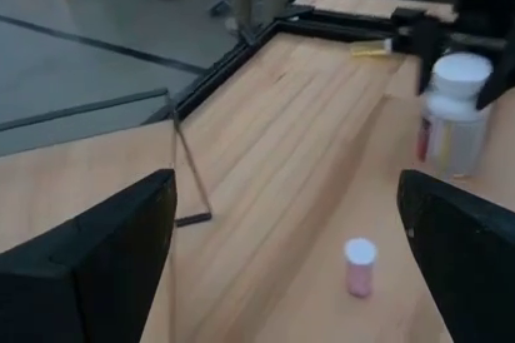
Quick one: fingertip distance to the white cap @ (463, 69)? Around 13.8 inches to the white cap @ (463, 69).
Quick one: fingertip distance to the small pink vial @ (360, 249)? Around 10.2 inches to the small pink vial @ (360, 249).
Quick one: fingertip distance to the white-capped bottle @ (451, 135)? Around 14.1 inches to the white-capped bottle @ (451, 135).
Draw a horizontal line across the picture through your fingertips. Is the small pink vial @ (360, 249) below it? Yes.
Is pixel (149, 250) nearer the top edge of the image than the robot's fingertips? No.
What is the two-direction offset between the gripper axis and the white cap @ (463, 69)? To line the gripper up with the white cap @ (463, 69) in its own frame, it should move 7.5 inches right and 1.2 inches down.
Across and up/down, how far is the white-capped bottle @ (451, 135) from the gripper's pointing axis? To line the gripper up with the white-capped bottle @ (451, 135) in its own frame, it should move 7.4 inches right and 3.9 inches down.
